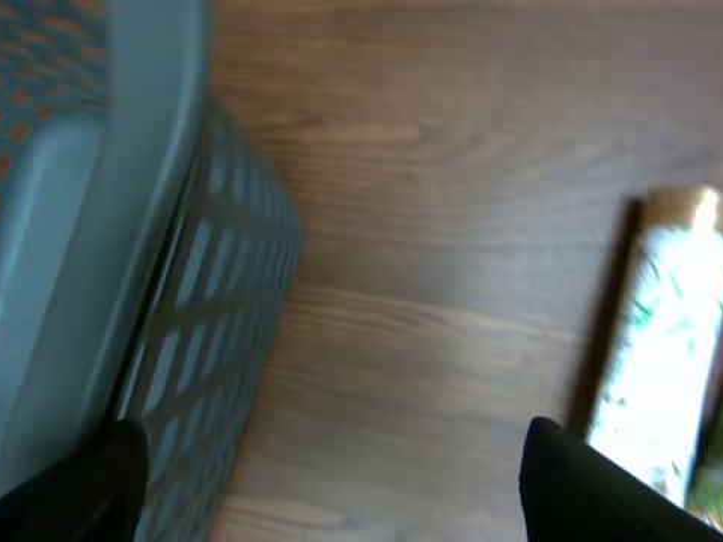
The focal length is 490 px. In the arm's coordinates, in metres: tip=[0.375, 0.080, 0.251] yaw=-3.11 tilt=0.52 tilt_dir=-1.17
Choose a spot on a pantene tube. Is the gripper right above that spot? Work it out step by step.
Pantene tube: pixel (645, 420)
Where the gripper would land: (394, 329)
Offset right in the image ≈ 0.146 m
Offset up in the image ≈ -0.044 m
Image right, in the arm's axes = (cos(yaw), sin(yaw)) = (cos(-3.11), sin(-3.11)) = (-1.000, -0.032)
Image up, in the arm's axes = (-sin(yaw), cos(yaw)) = (0.032, -1.000)
Move = offset right × image right + offset up × image up = 0.146 × (-1.000, -0.032) + (-0.044) × (0.032, -1.000) = (-0.147, 0.039) m
New position = tip + move = (0.375, 0.080) + (-0.147, 0.039) = (0.228, 0.119) m
Length of the move = √((-0.147)² + 0.039²) = 0.152 m
Lined up (within 0.02 m)? 0.152 ≥ 0.02, so no
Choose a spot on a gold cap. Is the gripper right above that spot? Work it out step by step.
Gold cap: pixel (695, 208)
Where the gripper would land: (394, 329)
Offset right in the image ≈ 0.171 m
Offset up in the image ≈ 0.078 m
Image right, in the arm's axes = (cos(yaw), sin(yaw)) = (cos(-3.11), sin(-3.11)) = (-1.000, -0.032)
Image up, in the arm's axes = (-sin(yaw), cos(yaw)) = (0.032, -1.000)
Move = offset right × image right + offset up × image up = 0.171 × (-1.000, -0.032) + 0.078 × (0.032, -1.000) = (-0.169, -0.083) m
New position = tip + move = (0.375, 0.080) + (-0.169, -0.083) = (0.206, -0.003) m
Length of the move = √((-0.169)² + (-0.083)²) = 0.188 m
Lined up (within 0.02 m)? 0.188 ≥ 0.02, so no
